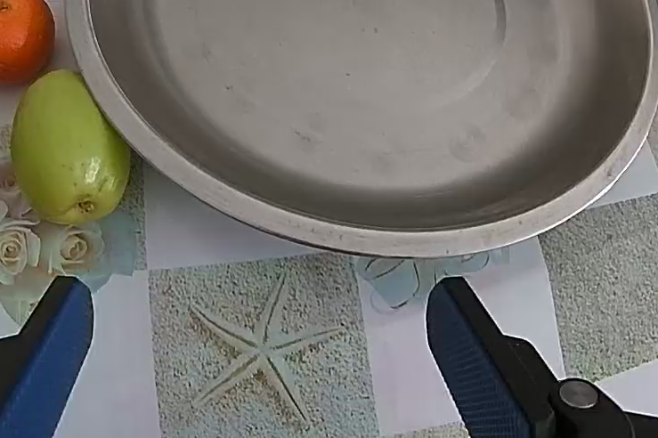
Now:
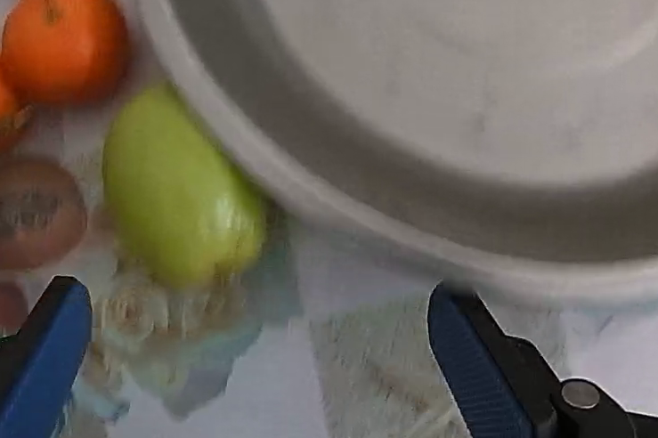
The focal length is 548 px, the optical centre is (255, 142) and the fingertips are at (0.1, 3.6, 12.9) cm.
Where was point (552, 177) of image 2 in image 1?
[362, 184]
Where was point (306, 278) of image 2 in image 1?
[152, 236]
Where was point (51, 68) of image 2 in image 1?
out of view
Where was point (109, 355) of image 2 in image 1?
out of view
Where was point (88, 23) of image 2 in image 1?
[28, 17]
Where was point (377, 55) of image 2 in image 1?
[237, 82]
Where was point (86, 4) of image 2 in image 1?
[29, 4]
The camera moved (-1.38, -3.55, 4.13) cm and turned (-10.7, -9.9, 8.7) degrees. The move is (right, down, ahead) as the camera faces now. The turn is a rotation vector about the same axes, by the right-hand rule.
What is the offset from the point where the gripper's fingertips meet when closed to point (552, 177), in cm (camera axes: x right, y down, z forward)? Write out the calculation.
Same point in image 1: (362, 184)
Lens distortion: large, but it mostly cancels out here
Corrected for the turn = (362, 184) rotated by (10.7, 9.9, -8.7) degrees = (463, 56)
Disparity in y = 56 - 177 = -121 px
Pixels from centre = 56 - 142 = -86 px
Depth = (focal length × move down - pixels from centre × move ahead) / disparity = (548 × (-3.55) - (-86) × 4.13) / (-121) = (-1945.4 - (-355.18)) / (-121) = -1590.22 / (-121) = 13.1 cm
Right of the camera ≈ 7.9 cm
Down from the camera ≈ 0.9 cm
Offset = (right, down, depth) - fingertips = (7.9, 0.9, 13.1) - (0.1, 3.6, 12.9) = (7.8, -2.7, 0.2) cm
If I closed now, would that point be between the fingertips? no
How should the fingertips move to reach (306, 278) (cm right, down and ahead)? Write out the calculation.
Same point in image 1: (152, 236)
Lens distortion: small
Corrected for the turn = (152, 236) rotated by (10.7, 9.9, -8.7) degrees = (256, 139)
Disparity in y = 139 - 278 = -139 px
Pixels from centre = 139 - 142 = -3 px
Depth = (focal length × move down - pixels from centre × move ahead) / disparity = (548 × (-3.55) - (-3) × 4.13) / (-139) = (-1945.4 - (-12.39)) / (-139) = -1933.01 / (-139) = 13.9 cm
Right of the camera = (x - centre x) × depth / focal length = (306 - 255) × 13.9 / 548 = 1.3 cm
Down from the camera = (y - centre y) × depth / focal length = (278 - 142) × 13.9 / 548 = 3.4 cm
Offset = (right, down, depth) - fingertips = (1.3, 3.4, 13.9) - (0.1, 3.6, 12.9) = (1.2, -0.2, 1.0) cm
If I closed now, would that point be between the fingertips? maybe
